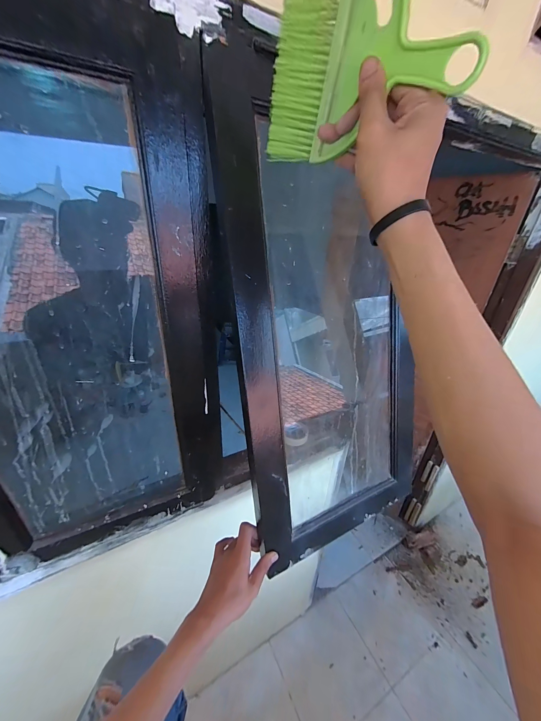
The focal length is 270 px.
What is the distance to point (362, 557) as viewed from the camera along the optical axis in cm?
165.6

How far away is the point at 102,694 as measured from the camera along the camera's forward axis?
0.40 m

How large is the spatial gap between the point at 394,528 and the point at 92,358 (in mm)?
2077

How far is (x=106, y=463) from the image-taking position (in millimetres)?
511

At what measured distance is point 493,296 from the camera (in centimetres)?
120.3

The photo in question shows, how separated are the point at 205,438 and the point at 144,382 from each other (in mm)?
188

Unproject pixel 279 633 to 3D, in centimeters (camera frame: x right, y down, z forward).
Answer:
(4.4, 134.3, 133.7)

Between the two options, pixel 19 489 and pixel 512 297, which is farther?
pixel 512 297

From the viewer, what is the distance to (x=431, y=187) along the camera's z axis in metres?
1.18

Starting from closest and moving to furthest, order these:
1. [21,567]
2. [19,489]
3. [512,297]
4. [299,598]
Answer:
[19,489], [21,567], [512,297], [299,598]

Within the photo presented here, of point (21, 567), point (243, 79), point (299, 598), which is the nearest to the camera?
point (243, 79)

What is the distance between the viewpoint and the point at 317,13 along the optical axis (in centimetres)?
25.2

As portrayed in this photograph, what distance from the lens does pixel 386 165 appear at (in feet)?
0.75

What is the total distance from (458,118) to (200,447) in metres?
0.87

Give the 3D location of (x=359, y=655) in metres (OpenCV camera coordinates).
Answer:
(0.421, 1.398, 1.291)

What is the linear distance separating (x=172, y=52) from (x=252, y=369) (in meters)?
0.39

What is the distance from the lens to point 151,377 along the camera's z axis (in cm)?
47.8

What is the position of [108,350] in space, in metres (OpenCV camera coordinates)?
(-0.255, -0.016, 0.429)

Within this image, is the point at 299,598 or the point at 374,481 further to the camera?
the point at 299,598

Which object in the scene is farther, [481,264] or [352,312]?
[481,264]

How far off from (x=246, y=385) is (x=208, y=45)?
42.1cm

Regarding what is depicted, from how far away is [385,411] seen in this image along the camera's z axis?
59.4 centimetres

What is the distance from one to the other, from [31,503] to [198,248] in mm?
533
